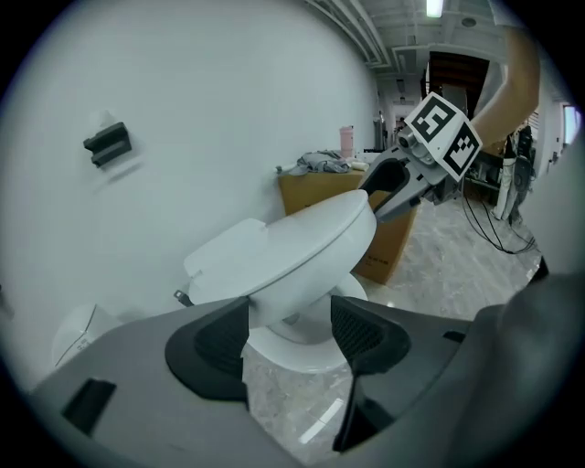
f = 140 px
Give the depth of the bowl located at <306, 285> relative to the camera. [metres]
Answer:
0.092 metres.
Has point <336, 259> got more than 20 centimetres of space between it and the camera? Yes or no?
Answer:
No.
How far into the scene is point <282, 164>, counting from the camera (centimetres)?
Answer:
91.3 centimetres.
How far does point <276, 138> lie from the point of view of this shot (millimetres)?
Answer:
805 millimetres.
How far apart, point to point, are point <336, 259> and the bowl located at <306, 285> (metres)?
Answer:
0.029 metres.
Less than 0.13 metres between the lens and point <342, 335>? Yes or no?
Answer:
Yes.
